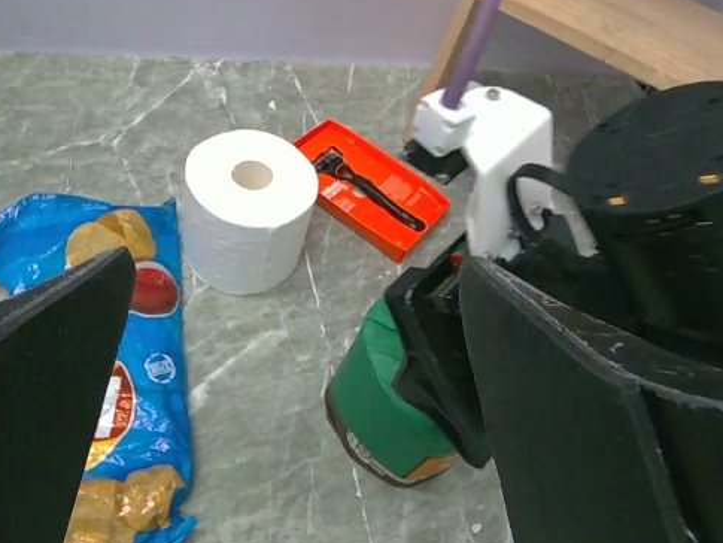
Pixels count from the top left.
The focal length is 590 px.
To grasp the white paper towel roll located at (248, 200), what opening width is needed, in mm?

106 mm

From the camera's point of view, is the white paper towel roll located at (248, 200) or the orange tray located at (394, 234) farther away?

The orange tray

